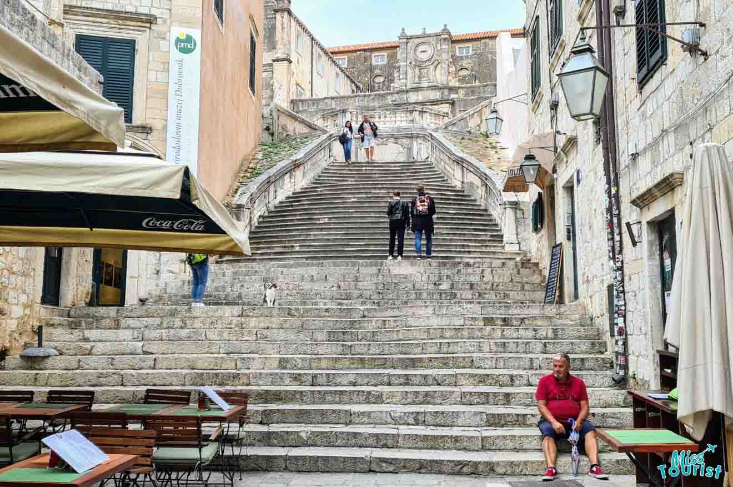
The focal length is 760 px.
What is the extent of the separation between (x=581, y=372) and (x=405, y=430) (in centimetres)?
258

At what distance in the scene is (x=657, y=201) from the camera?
8.00m

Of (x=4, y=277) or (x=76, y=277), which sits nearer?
(x=4, y=277)

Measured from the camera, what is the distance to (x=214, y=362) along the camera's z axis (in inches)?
394

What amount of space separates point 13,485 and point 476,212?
15.7m

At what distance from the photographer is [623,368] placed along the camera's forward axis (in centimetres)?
903

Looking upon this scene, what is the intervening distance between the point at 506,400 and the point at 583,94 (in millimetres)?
3514

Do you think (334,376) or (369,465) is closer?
(369,465)

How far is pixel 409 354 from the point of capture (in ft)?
33.7

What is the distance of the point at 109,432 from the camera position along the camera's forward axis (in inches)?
219

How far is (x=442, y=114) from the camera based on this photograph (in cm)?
3550

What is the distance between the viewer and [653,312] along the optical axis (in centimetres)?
822

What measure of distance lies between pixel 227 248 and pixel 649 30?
492 cm

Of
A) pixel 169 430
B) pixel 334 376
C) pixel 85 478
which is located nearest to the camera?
pixel 85 478

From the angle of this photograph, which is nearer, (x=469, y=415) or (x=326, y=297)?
(x=469, y=415)

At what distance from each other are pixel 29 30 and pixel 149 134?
25.8 feet

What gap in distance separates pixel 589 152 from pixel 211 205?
620cm

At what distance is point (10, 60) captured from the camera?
3.67m

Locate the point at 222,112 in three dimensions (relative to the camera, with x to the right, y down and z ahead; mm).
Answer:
(-3966, -3620, 21047)

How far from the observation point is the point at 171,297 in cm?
1437

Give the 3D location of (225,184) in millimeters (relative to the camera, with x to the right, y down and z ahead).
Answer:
(-3990, -1684, 21594)

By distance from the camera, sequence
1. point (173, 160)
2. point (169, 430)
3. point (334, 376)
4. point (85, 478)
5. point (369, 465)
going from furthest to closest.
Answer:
1. point (173, 160)
2. point (334, 376)
3. point (369, 465)
4. point (169, 430)
5. point (85, 478)

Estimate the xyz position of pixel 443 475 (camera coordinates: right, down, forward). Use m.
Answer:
(0.74, 2.23, 7.32)
